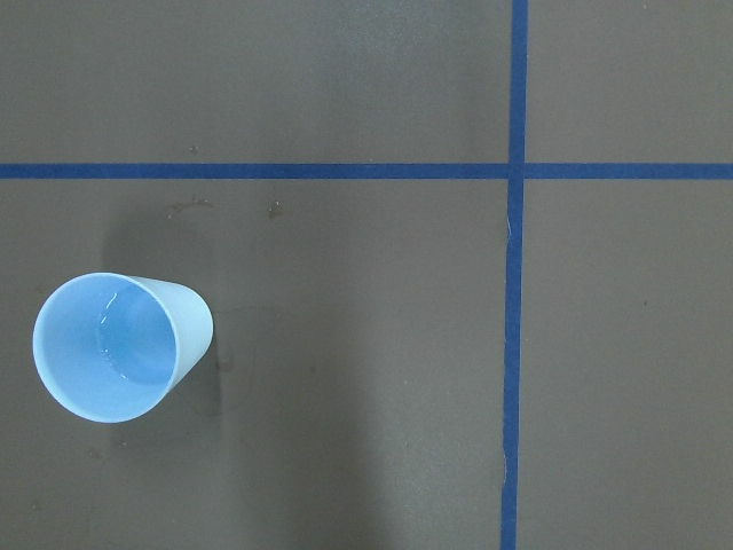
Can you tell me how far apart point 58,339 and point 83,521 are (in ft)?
0.500

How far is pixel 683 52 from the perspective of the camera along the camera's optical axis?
0.327 metres

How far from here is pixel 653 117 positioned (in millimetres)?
330

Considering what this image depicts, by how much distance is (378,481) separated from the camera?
34.6cm

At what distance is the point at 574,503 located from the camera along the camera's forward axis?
34.1cm

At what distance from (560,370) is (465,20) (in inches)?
9.07

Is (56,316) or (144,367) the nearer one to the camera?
(56,316)

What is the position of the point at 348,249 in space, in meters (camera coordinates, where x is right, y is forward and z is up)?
(-0.012, 0.341, 0.015)

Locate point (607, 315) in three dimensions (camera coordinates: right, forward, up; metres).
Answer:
(0.153, 0.335, -0.027)

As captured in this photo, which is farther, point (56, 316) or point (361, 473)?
point (361, 473)

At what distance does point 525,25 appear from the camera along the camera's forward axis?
33.1cm

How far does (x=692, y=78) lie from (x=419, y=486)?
31.1 centimetres

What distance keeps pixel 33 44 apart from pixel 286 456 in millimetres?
319

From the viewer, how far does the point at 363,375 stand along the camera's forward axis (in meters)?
0.344

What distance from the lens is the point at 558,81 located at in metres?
0.331

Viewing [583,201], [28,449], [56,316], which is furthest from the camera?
[28,449]

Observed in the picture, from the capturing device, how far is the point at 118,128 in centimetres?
34.6

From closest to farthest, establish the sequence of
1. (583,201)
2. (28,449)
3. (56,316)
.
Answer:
1. (56,316)
2. (583,201)
3. (28,449)

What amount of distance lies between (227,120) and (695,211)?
0.993ft

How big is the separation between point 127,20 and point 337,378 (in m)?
0.271

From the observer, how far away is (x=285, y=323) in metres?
0.345

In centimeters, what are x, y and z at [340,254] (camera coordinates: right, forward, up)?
(-1.7, 34.2, 1.2)

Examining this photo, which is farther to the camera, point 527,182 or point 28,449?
point 28,449
